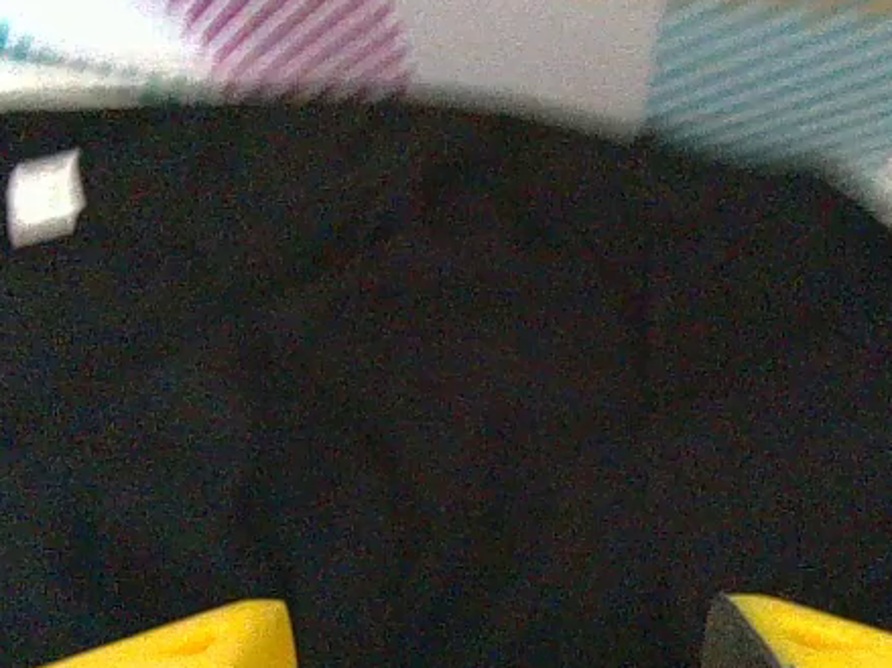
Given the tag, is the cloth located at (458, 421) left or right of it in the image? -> right
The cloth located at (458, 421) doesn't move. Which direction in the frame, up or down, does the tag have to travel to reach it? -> down
